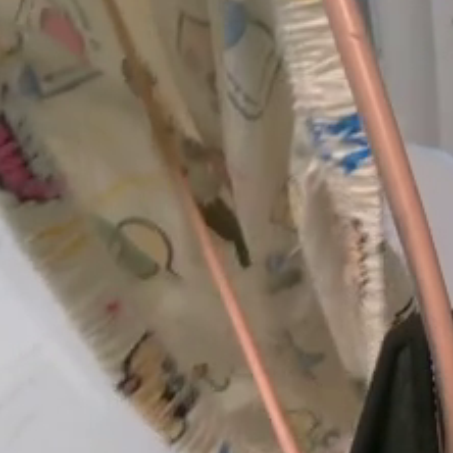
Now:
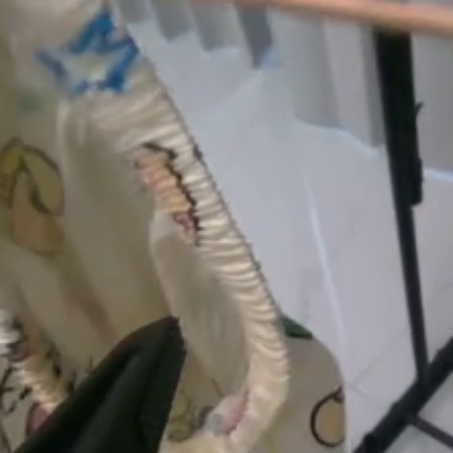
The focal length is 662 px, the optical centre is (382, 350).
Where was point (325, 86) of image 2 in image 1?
[429, 108]
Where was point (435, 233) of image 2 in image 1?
out of view
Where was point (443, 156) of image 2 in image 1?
out of view
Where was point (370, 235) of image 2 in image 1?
out of view
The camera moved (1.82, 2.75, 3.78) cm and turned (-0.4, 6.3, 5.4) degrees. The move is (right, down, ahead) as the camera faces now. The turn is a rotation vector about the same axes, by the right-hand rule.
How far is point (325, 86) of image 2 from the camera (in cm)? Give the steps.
Same point in image 1: (429, 108)
Lens distortion: small
Without the rotation = (429, 108) rotated by (0.4, -6.3, -5.4) degrees = (333, 103)
Parallax in y = 103 - 86 = 17 px
Pixels from centre = 103 - 350 = -247 px
Depth = (focal length · move down - pixels from centre · move ahead) / parallax = (662 · 2.75 - (-247) · 3.78) / 17 = (1820.5 - (-933.66)) / 17 = 2754.16 / 17 = 162.0 cm
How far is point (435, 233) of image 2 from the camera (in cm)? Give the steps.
Same point in image 1: out of view, so can't triangulate
Depth ≈ 147.8 cm
